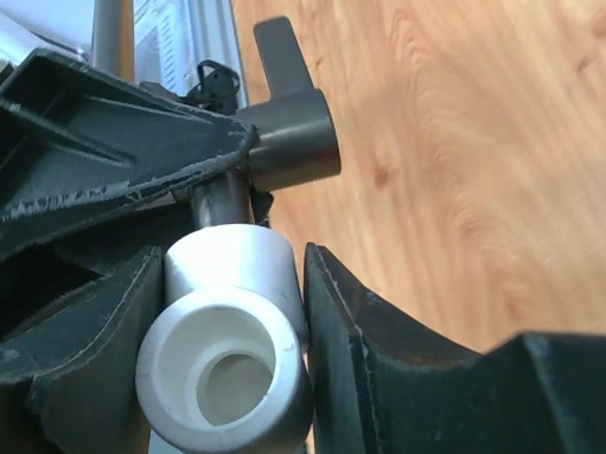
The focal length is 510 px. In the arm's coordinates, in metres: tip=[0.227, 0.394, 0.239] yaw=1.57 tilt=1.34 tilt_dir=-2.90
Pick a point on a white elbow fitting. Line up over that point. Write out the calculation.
White elbow fitting: at (219, 372)
Spot straight below the gripper: (501, 316)
Offset right in the image ≈ 0.019 m (as if seen from straight overhead; perspective puts the point's pixel left of the landing spot)
Offset up in the image ≈ -0.033 m
Image right, in the arm's axes = (cos(yaw), sin(yaw)) = (cos(1.57), sin(1.57)) = (0.001, 1.000)
Image up, in the arm's axes = (-sin(yaw), cos(yaw)) = (-1.000, 0.001)
Move = offset right · image right + offset up · image up = 0.019 · (0.001, 1.000) + (-0.033) · (-1.000, 0.001) = (0.033, 0.019) m
New position = tip + move = (0.227, 0.394) + (0.033, 0.019) = (0.260, 0.413) m
Length of the move = √(0.033² + 0.019²) = 0.038 m
Lined up to begin with (within 0.02 m)? 0.038 ≥ 0.02, so no
